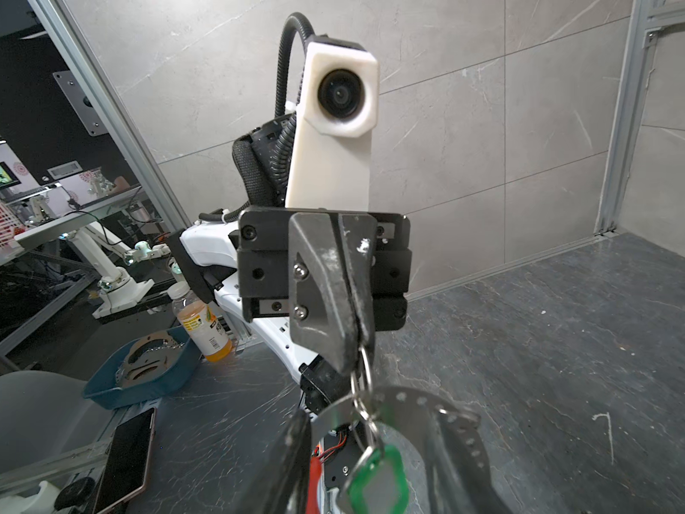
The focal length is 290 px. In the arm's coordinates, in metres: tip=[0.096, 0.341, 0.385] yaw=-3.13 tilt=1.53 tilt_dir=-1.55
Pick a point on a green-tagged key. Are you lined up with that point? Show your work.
Green-tagged key: at (377, 483)
Where the gripper would land if lowered vertically: (375, 455)
Error right in the picture ≈ -0.001 m
Error up in the picture ≈ -0.005 m
Picture right, in the arm's axes = (cos(yaw), sin(yaw)) = (cos(-3.13), sin(-3.13)) = (-1.000, -0.012)
Picture up, in the arm's axes = (-sin(yaw), cos(yaw)) = (0.012, -1.000)
Move = error right × picture right + error up × picture up = -0.001 × (-1.000, -0.012) + (-0.005) × (0.012, -1.000) = (0.001, 0.005) m
Goal = tip + move = (0.096, 0.341) + (0.001, 0.005) = (0.097, 0.346) m
Distance to move = √(0.001² + 0.005²) = 0.005 m
Lined up (within 0.02 m)? 0.005 < 0.02, so yes
